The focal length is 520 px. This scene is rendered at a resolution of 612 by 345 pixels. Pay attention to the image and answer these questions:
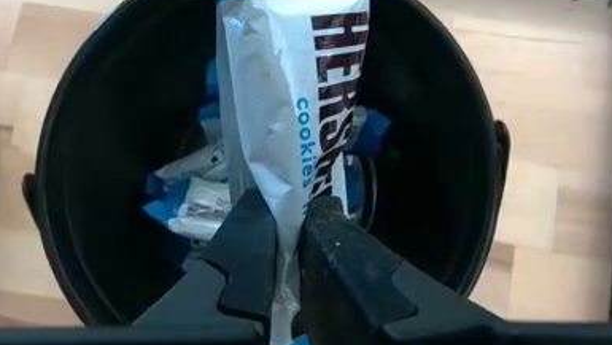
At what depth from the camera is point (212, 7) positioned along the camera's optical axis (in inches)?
7.78

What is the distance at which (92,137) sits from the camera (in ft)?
0.63

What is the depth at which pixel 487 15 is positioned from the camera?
290 millimetres

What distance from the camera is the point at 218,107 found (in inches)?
10.24

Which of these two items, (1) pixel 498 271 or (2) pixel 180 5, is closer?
(2) pixel 180 5

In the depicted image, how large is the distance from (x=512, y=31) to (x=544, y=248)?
116 mm

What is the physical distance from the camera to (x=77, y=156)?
0.18 meters

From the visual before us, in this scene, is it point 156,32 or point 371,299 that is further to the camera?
point 156,32

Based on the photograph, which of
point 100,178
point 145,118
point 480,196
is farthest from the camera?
point 145,118

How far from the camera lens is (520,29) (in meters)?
0.29

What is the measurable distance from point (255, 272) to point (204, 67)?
182mm

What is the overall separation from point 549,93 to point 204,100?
0.18 metres

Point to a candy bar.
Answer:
(291,93)

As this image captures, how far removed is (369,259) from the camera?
78 millimetres

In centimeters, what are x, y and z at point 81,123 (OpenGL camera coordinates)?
(-8.2, 1.8, -18.1)

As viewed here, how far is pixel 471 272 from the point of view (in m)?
0.17

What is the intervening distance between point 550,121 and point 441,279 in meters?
0.15

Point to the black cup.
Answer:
[102, 153]

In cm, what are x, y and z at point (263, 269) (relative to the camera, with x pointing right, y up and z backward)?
(-0.6, -1.3, -7.3)
